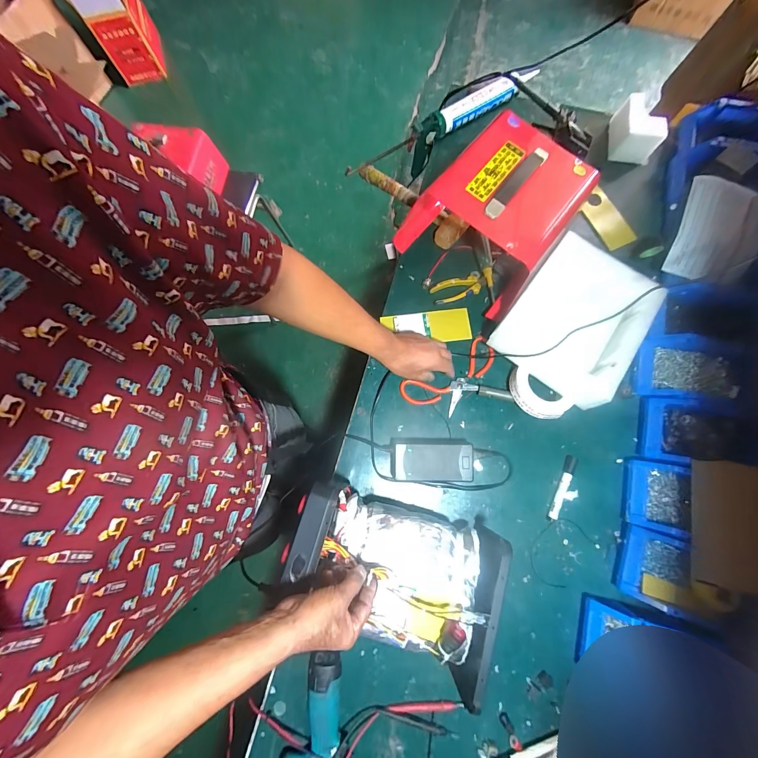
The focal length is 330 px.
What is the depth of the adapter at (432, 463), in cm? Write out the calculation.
Edges: (390, 460), (474, 460)
True size ≈ 15.9 cm
Apparent size = 474 - 390 = 84 px
Depth = focal length × true size / apparent size = 330 × 15.9 / 84 = 62.5 cm
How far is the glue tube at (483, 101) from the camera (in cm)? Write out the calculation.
Edges: (443, 121), (540, 69)
True size ≈ 26.3 cm
Apparent size = √((540 - 443)² + (121 - 69)²) = 110 px
Depth = focal length × true size / apparent size = 330 × 26.3 / 110 = 78.9 cm
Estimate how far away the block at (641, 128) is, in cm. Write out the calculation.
Edges: (637, 92), (637, 165)
True size ≈ 16.9 cm
Apparent size = 165 - 92 = 73 px
Depth = focal length × true size / apparent size = 330 × 16.9 / 73 = 76.4 cm
